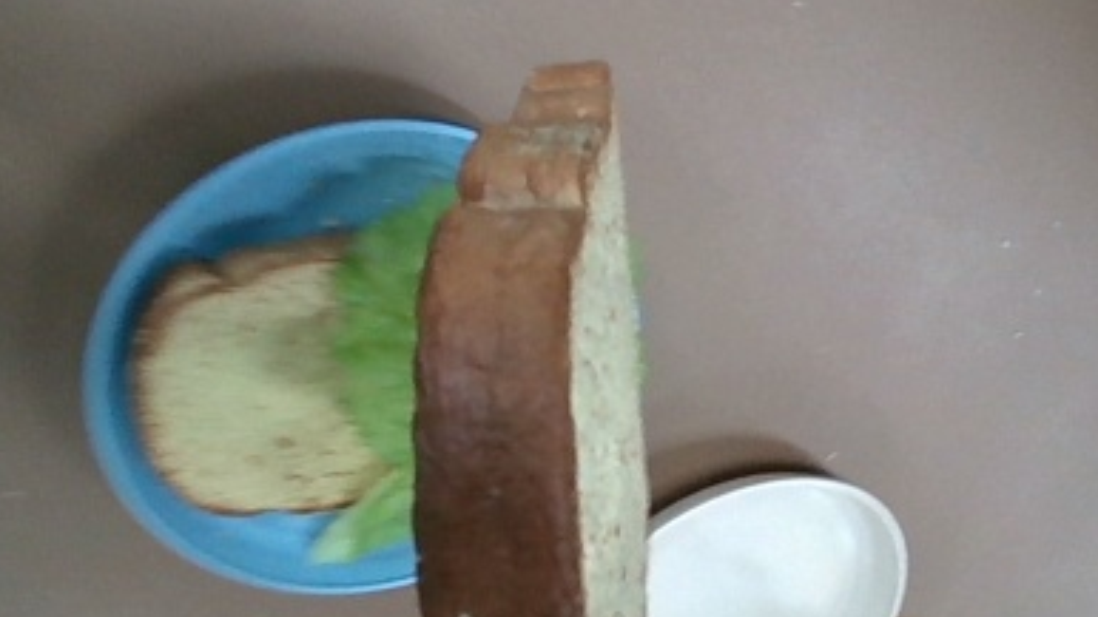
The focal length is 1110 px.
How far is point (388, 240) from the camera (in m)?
0.407
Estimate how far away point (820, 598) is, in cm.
61.3
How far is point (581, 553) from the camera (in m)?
0.120
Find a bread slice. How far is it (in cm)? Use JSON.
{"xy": [246, 427], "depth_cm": 41.7}
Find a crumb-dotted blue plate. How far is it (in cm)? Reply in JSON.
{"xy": [345, 174], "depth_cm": 39.1}
